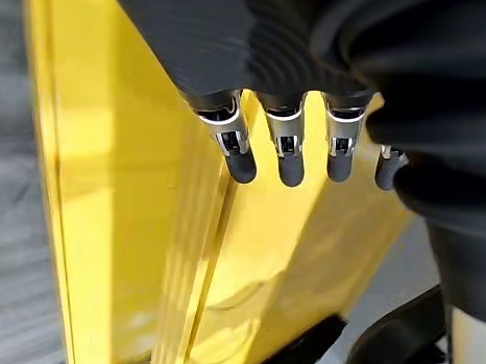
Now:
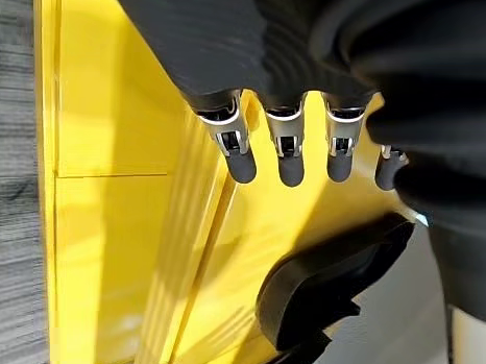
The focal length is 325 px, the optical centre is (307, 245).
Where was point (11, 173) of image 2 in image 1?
[13, 174]
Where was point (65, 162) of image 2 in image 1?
[65, 159]
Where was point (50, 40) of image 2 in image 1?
[41, 28]
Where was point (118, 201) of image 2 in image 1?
[122, 195]
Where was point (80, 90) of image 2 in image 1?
[76, 80]
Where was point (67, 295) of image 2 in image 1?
[78, 293]
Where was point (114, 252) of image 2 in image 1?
[122, 248]
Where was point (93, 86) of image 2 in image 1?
[88, 75]
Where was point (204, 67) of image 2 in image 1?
on the gripper
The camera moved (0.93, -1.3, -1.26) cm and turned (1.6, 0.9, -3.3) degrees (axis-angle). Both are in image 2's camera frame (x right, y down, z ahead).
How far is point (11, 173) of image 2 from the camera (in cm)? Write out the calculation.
In image 1: (13, 174)
Lens distortion: small
With the camera's turn undone = (13, 174) rotated by (-1.6, -0.9, 3.3) degrees = (10, 165)
Parallax in y = 165 - 173 = -8 px, too small to triangulate
Estimated depth ≈ 66.8 cm
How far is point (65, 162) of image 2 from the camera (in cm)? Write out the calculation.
In image 1: (65, 159)
Lens distortion: small
With the camera's turn undone = (65, 159) rotated by (-1.6, -0.9, 3.3) degrees = (64, 154)
Parallax in y = 154 - 162 = -8 px, too small to triangulate
Estimated depth ≈ 51.7 cm
